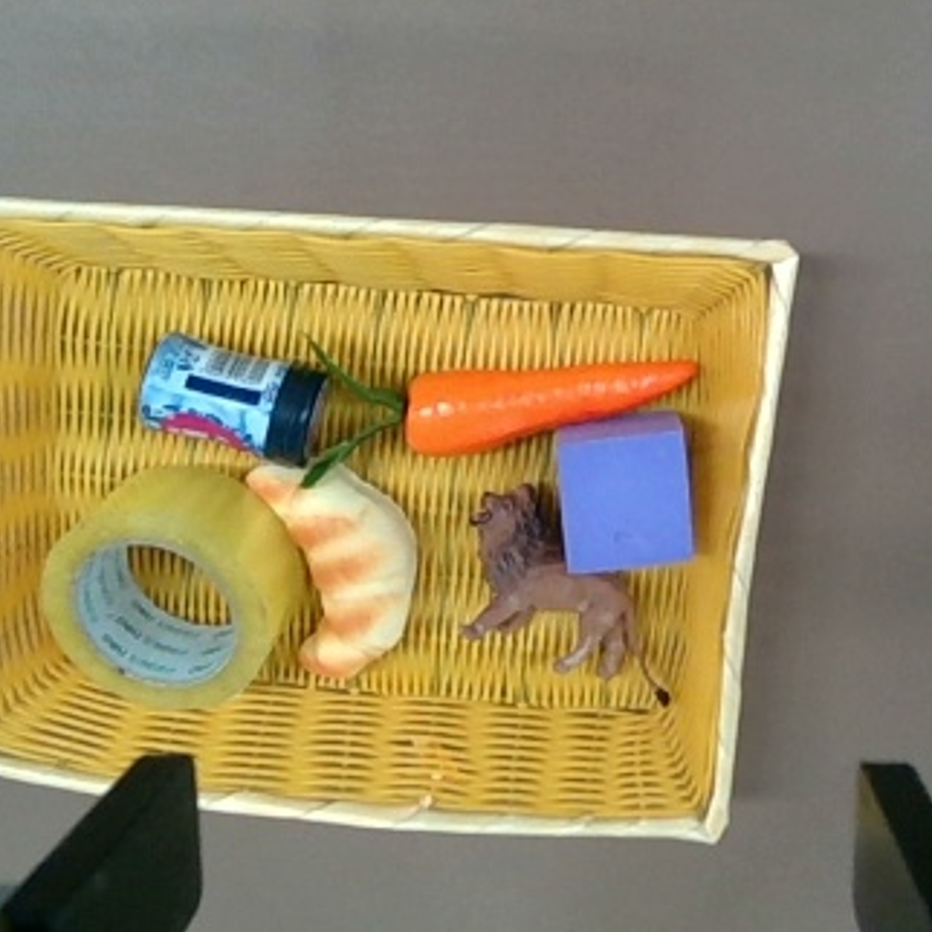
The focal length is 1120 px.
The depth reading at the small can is 0.518 m.
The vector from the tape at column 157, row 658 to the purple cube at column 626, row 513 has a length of 0.249 m.
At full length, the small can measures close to 0.082 m.
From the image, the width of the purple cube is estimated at 0.057 m.
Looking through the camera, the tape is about 0.555 m away.
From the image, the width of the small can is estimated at 0.042 m.
